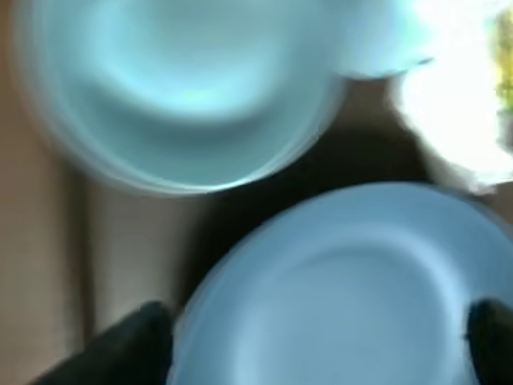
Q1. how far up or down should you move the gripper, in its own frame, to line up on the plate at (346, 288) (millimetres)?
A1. 103 down

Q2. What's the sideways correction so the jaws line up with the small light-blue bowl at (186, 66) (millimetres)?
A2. 66 to the left

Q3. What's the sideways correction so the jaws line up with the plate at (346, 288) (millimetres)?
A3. 15 to the right

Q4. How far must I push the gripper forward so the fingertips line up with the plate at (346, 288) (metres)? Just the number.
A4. 0.127

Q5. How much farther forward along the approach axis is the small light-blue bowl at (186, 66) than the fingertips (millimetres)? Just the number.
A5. 149

